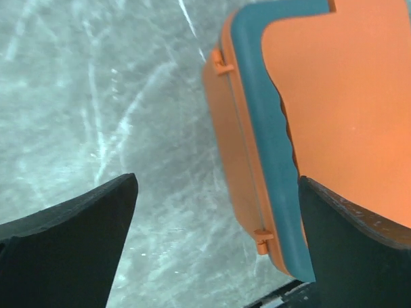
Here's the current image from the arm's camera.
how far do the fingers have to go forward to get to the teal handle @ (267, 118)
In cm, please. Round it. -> Around 6 cm
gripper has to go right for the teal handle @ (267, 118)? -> Yes
